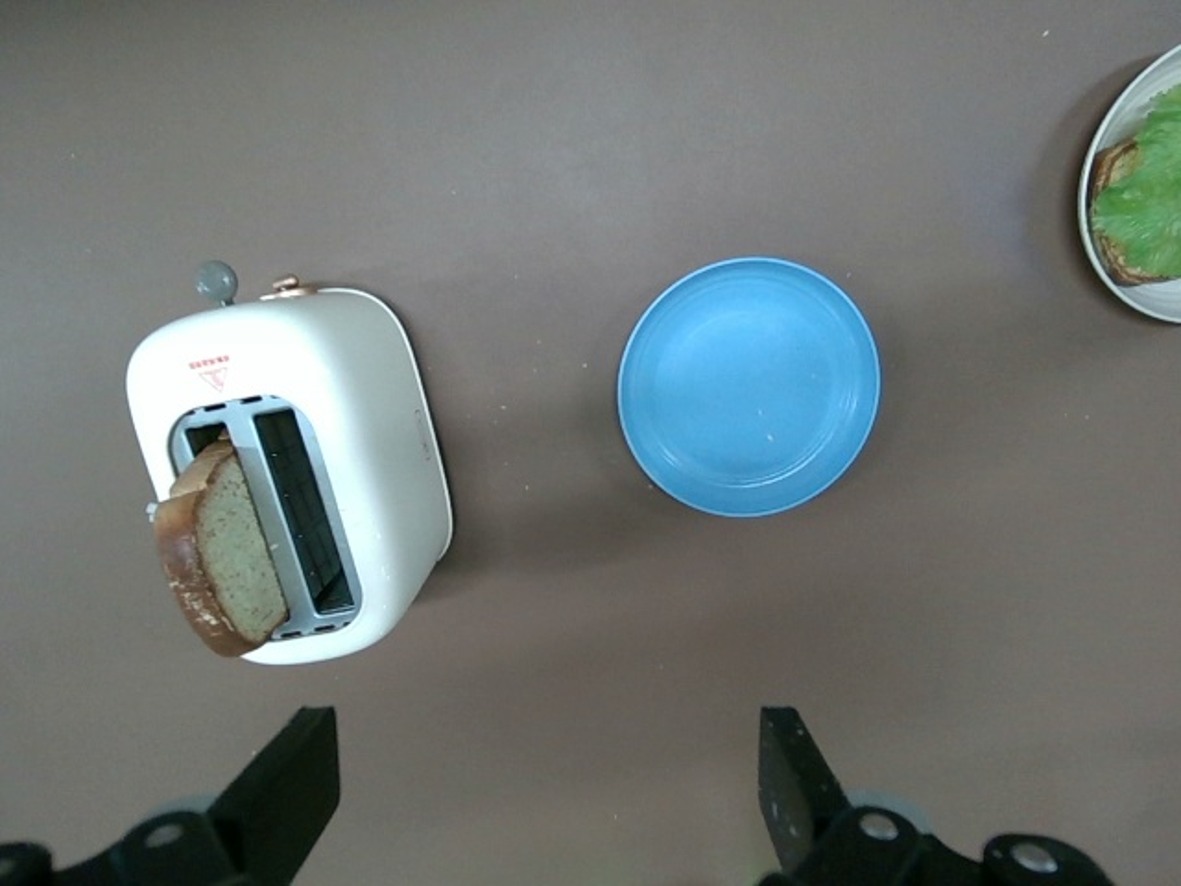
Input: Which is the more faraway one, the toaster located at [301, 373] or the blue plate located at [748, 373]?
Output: blue plate
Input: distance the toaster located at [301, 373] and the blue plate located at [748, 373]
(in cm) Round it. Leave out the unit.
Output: 32
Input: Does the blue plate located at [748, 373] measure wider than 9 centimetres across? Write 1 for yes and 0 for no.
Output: 1
